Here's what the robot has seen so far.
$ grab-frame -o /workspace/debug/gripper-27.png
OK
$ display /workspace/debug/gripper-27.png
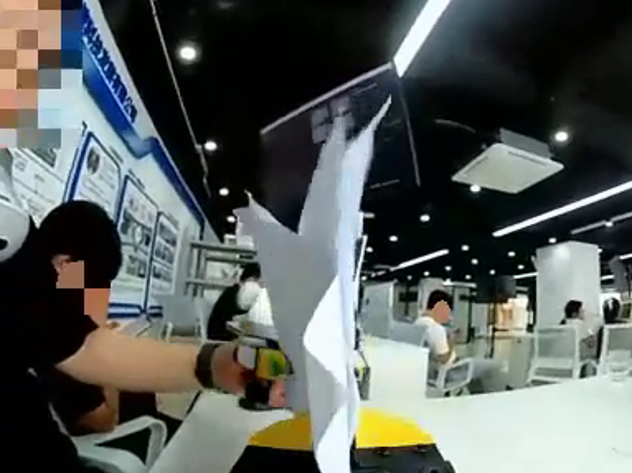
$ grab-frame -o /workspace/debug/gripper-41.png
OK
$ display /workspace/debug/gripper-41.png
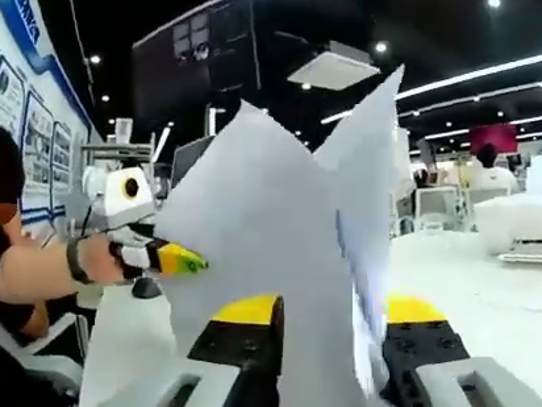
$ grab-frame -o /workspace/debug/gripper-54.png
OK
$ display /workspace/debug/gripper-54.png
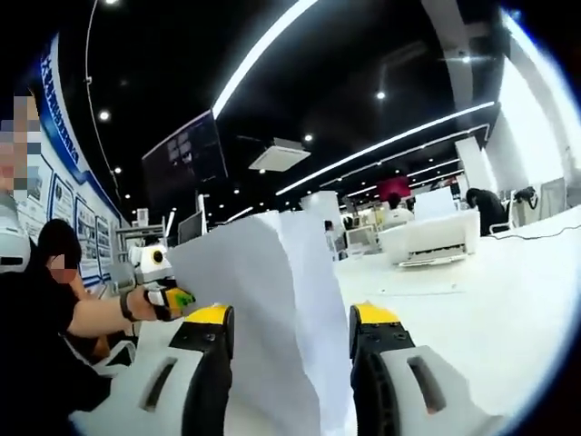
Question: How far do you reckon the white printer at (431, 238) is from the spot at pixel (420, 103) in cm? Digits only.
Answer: 337

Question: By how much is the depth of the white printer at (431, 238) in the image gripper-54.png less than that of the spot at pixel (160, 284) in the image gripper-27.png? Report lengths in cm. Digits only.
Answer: 323

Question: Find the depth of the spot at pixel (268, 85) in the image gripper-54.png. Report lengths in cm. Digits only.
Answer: 202

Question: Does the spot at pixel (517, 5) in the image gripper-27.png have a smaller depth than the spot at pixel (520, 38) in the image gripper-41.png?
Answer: Yes

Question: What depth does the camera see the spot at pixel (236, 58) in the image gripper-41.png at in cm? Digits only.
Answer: 74

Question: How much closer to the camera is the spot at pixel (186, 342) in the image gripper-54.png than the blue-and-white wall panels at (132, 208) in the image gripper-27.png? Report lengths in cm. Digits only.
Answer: 272

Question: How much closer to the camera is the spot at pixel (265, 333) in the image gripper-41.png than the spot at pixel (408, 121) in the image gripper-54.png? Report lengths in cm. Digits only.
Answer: 288

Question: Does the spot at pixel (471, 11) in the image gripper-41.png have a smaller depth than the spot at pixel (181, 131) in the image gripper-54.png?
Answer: No

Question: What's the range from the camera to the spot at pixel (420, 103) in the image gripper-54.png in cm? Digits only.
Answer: 236

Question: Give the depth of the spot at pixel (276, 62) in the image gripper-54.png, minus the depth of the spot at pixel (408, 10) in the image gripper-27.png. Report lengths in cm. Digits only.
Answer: -30

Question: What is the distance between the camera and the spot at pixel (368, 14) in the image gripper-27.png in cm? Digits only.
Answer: 204

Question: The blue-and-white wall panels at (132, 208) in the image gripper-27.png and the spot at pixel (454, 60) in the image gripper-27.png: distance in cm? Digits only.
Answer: 294

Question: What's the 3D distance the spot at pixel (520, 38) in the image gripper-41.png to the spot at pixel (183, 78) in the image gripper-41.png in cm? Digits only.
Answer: 385

